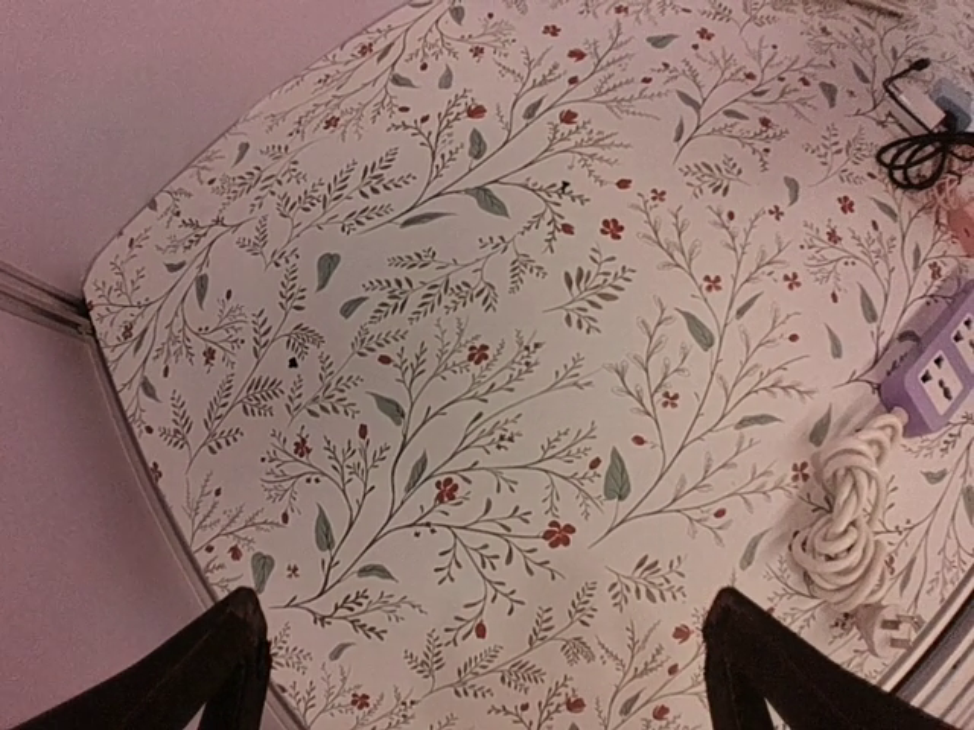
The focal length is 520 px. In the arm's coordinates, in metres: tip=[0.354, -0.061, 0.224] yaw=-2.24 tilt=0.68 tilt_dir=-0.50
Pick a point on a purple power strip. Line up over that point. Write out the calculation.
Purple power strip: pixel (932, 384)
Spot straight below the gripper: (532, 526)
Gap right in the picture ~ 0.277 m
Gap up in the picture ~ 0.074 m
Picture right, in the arm's axes = (cos(yaw), sin(yaw)) = (cos(-2.24), sin(-2.24)) = (-0.620, -0.784)
Picture up, in the arm's axes = (-sin(yaw), cos(yaw)) = (0.784, -0.620)
Move = gap right * picture right + gap up * picture up = 0.277 * (-0.620, -0.784) + 0.074 * (0.784, -0.620) = (-0.114, -0.263) m
New position = tip + move = (0.354, -0.061) + (-0.114, -0.263) = (0.240, -0.324) m
Distance to move = sqrt((-0.114)**2 + (-0.263)**2) = 0.287 m
Lined up before the move (within 0.02 m)? 0.287 >= 0.02, so no
